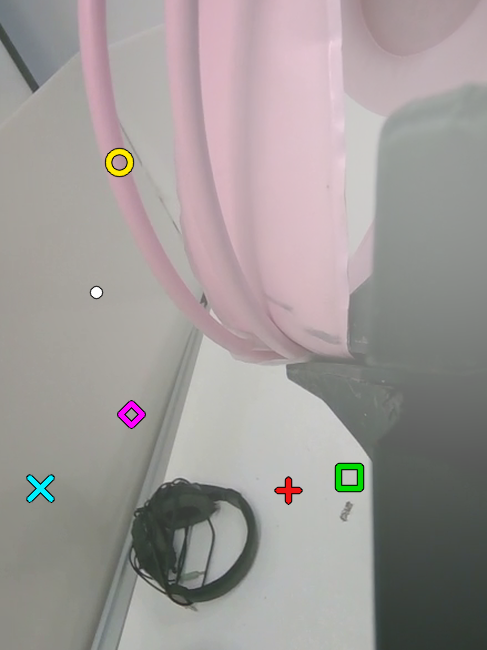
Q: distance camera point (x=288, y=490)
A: 658 mm
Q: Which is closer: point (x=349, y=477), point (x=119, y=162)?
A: Point (x=119, y=162)
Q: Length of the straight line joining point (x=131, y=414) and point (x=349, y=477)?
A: 383 mm
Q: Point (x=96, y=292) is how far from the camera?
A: 717 mm
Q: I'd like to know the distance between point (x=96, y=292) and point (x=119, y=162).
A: 646 mm
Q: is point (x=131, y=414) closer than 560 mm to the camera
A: No
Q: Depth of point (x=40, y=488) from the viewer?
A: 564 mm
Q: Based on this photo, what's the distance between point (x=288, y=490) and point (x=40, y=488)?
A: 348 mm
